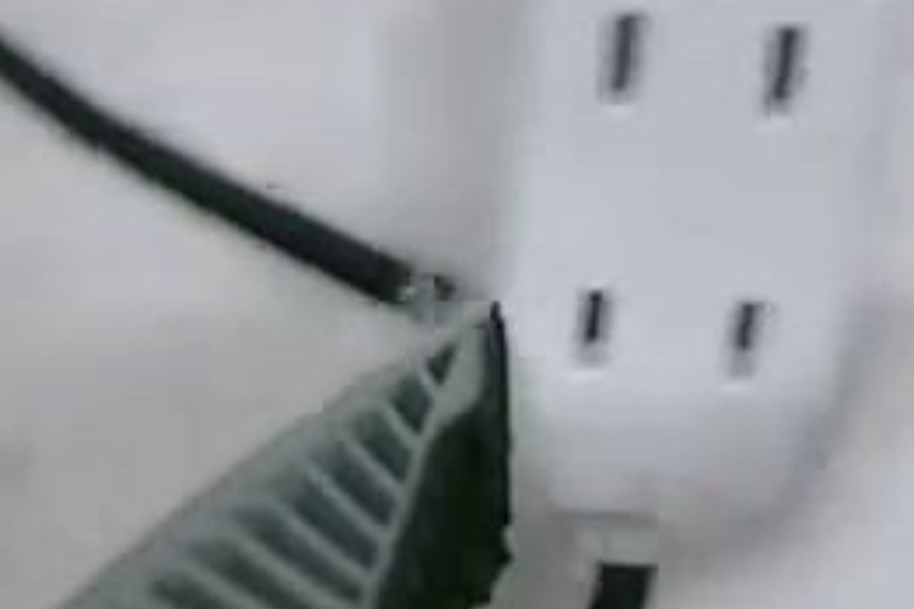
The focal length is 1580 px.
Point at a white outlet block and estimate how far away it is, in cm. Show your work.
Pixel: (691, 253)
Edges: (503, 214), (866, 247)
Apparent size = √((866 - 503)² + (247 - 214)²) = 364 px
True size ≈ 3.0 cm
Distance = focal length × true size / apparent size = 1580 × 3.0 / 364 = 13.0 cm
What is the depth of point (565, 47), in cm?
12.6
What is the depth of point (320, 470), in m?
0.103
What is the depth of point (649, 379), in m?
0.134
